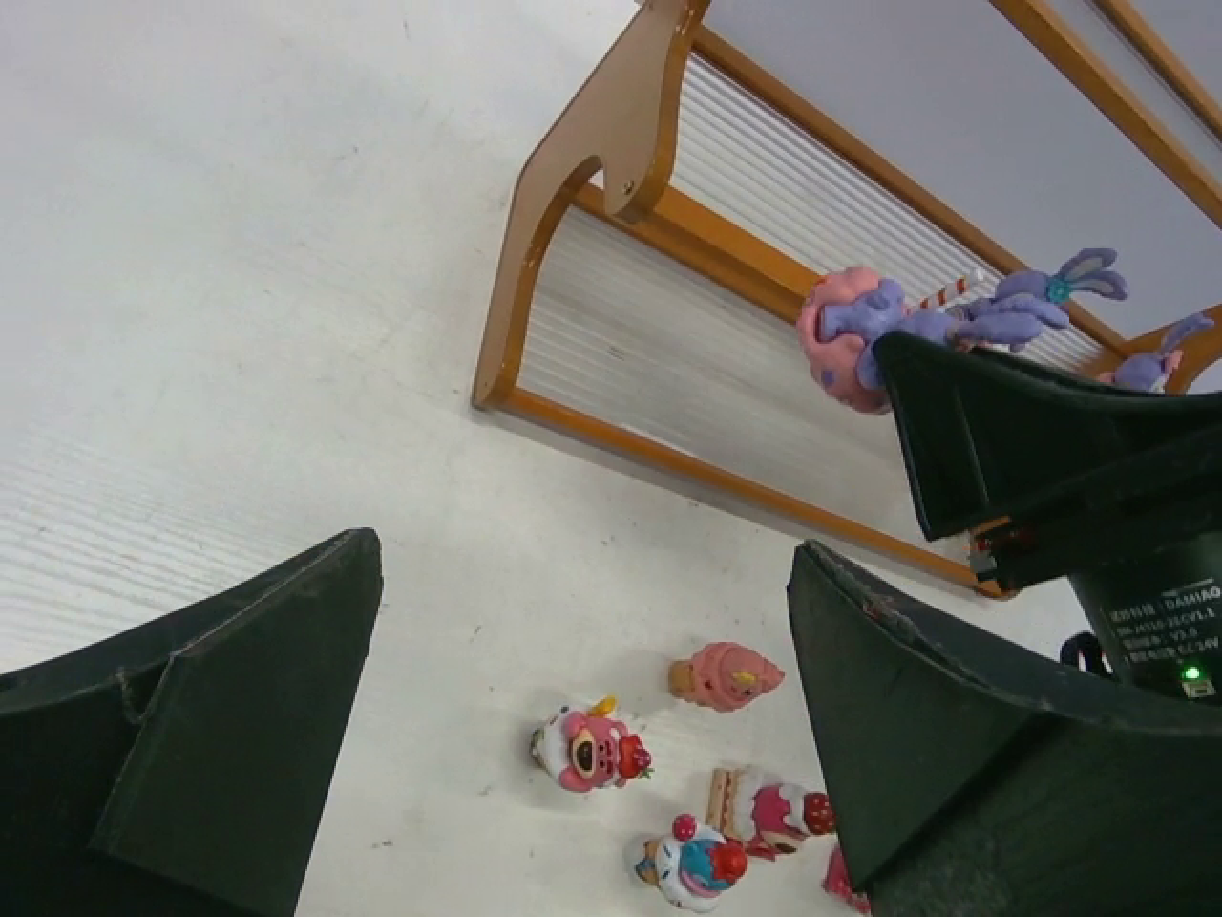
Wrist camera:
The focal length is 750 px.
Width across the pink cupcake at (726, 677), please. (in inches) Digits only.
1.4

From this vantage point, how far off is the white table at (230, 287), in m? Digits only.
0.375

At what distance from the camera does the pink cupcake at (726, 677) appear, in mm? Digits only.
397

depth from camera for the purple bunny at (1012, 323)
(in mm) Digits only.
419

